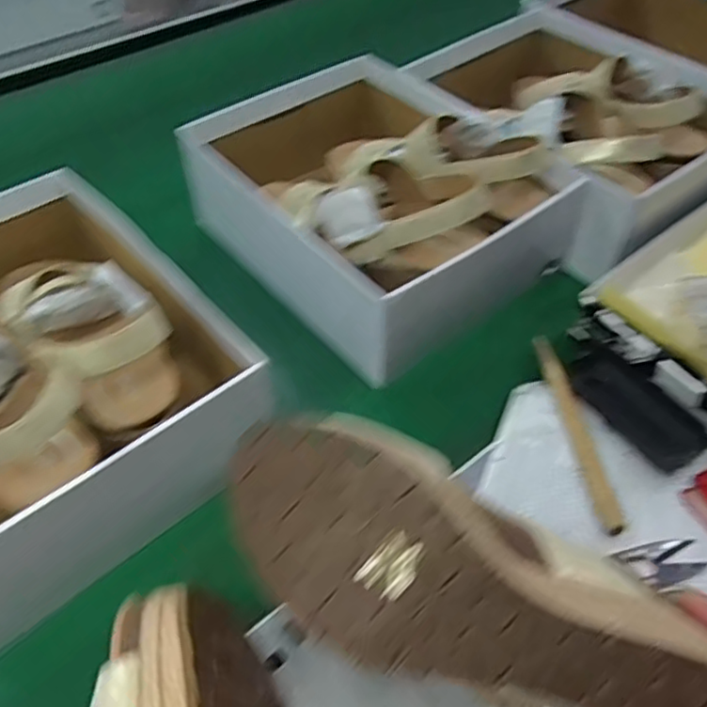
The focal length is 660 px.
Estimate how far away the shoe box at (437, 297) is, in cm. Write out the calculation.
Endpoints: (258, 94), (493, 311)
Actual size ≈ 30.2 cm
Size in pixels = √((493 − 258)² + (311 − 94)²) = 320 px
Distance = focal length × actual size / size in pixels = 660 × 30.2 / 320 = 62.3 cm
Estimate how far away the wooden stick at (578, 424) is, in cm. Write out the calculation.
Endpoints: (537, 337), (617, 534)
Actual size ≈ 16.4 cm
Size in pixels = √((617 − 537)² + (534 − 337)²) = 213 px
Distance = focal length × actual size / size in pixels = 660 × 16.4 / 213 = 50.8 cm
